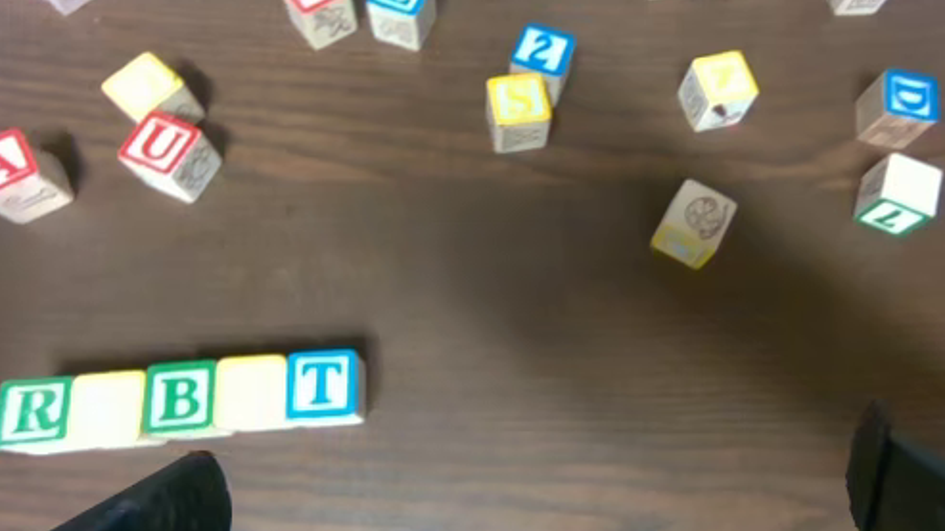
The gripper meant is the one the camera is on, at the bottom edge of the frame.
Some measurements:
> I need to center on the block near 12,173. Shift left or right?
left
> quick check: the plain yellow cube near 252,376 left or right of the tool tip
left
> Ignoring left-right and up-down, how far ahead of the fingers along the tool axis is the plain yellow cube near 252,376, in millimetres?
159
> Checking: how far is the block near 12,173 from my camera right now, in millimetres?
295
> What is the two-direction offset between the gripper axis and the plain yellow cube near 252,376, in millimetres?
125 to the left, 82 down
